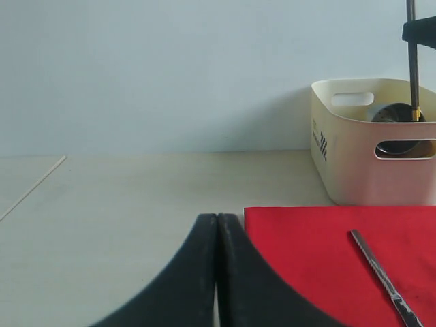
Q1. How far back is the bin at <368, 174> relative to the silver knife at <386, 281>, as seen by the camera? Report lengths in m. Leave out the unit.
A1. 0.103

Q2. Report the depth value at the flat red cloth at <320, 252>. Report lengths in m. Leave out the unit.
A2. 0.384

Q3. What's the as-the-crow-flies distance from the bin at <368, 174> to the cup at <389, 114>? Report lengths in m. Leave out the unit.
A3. 0.133

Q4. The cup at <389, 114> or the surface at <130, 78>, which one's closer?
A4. cup at <389, 114>

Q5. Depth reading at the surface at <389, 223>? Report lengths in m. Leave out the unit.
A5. 0.421

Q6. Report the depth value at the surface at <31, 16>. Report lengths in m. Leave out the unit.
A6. 0.574

